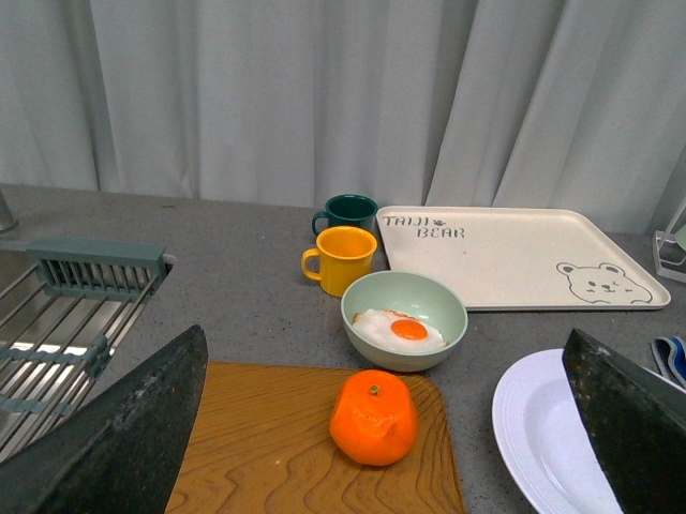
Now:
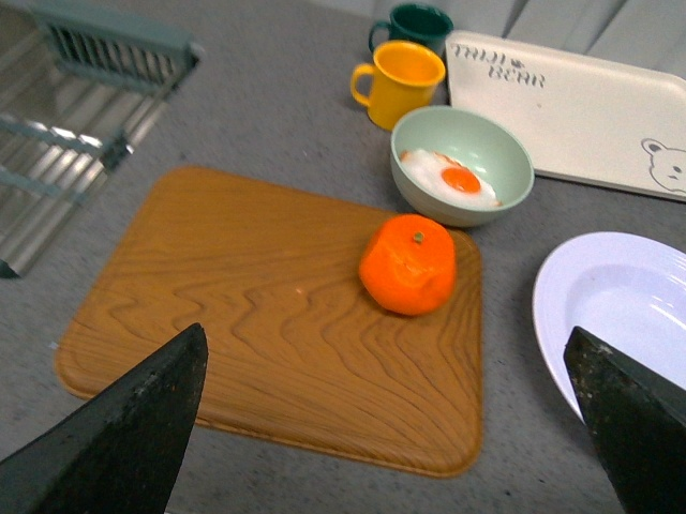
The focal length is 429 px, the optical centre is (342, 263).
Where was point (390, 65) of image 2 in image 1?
[331, 247]
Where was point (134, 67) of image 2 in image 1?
[114, 281]
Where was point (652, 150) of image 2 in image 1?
[566, 271]
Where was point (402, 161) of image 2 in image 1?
[354, 323]
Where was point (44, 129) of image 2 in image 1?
[30, 347]
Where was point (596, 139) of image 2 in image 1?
[519, 271]
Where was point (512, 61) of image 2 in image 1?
[435, 221]
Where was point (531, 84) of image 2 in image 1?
[453, 236]
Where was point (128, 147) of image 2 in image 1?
[110, 352]
